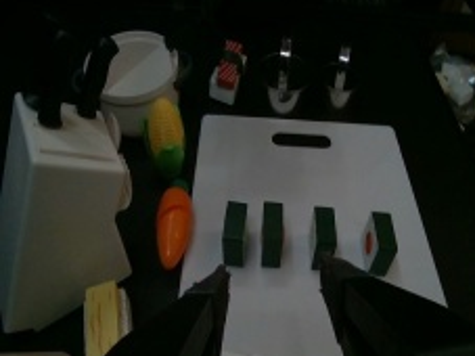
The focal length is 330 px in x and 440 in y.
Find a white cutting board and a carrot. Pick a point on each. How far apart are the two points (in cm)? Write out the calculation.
White cutting board: at (281, 315), depth ≈ 32.9 cm
Carrot: at (176, 212), depth ≈ 34.1 cm
Offset across the image ≈ 13.3 cm
Depth offset = 34.1 - 32.9 = 1.2 cm
Total distance = sqrt(offset across the image^2 + depth offset^2) = sqrt(13.3^2 + 1.2^2) = 13.4 cm
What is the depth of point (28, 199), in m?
0.23
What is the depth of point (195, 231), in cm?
36.7
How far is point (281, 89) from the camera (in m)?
0.46
